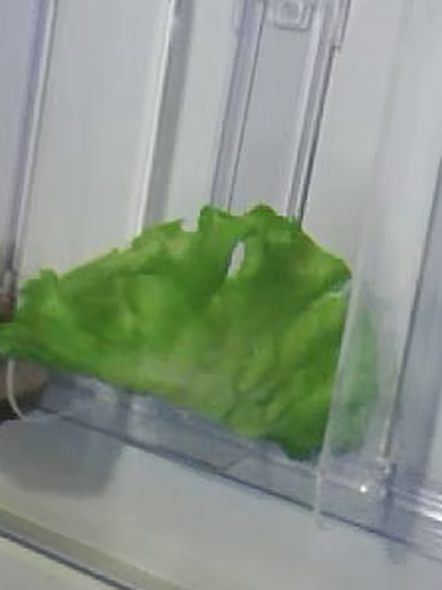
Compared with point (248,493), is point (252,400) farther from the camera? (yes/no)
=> no
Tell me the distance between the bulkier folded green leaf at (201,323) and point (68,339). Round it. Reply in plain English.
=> About 4 centimeters apart.
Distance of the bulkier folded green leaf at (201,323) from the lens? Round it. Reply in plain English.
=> It's about 27 centimeters away.
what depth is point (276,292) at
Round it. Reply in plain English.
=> Somewhere near 28 centimeters.
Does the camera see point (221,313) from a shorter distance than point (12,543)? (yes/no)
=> yes
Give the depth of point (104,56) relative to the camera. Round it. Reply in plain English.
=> It's roughly 35 centimeters from the lens.
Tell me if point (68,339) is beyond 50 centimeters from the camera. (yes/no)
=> no
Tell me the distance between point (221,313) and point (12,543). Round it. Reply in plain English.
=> roughly 17 centimeters
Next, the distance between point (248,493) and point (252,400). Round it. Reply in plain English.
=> I get 6 centimeters.
